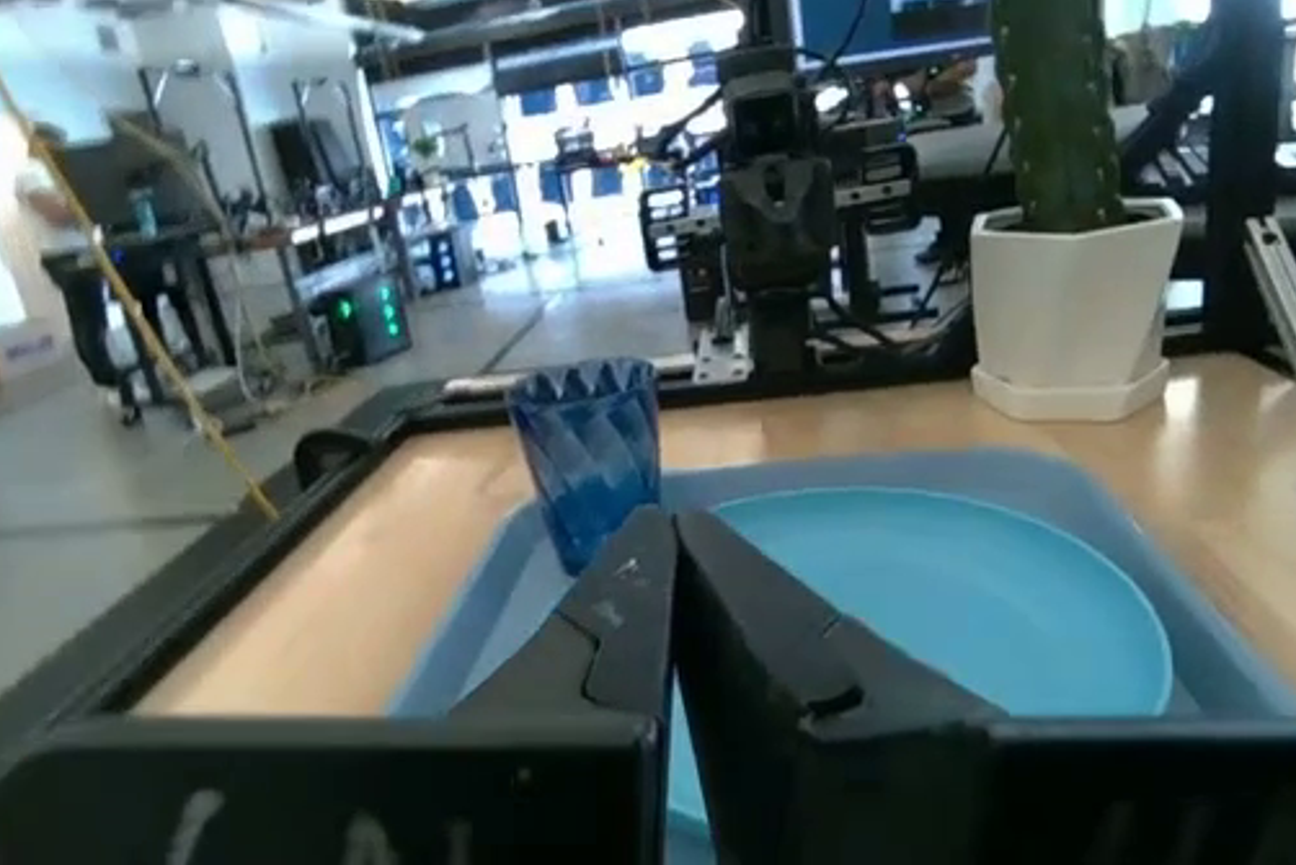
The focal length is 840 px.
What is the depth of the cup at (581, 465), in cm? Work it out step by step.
Actual size ≈ 7.5 cm
Endpoints: (536, 480), (656, 441)
Size in pixels = √((656 - 536)² + (480 - 441)²) = 126 px
Depth = focal length × actual size / size in pixels = 840 × 7.5 / 126 = 50.0 cm
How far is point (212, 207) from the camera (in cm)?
477.1
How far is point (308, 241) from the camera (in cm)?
544.1
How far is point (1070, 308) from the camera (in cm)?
59.2
